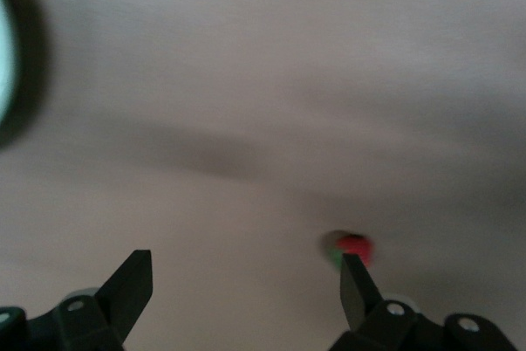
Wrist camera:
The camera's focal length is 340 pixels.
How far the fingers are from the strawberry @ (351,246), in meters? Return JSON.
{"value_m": 0.136}

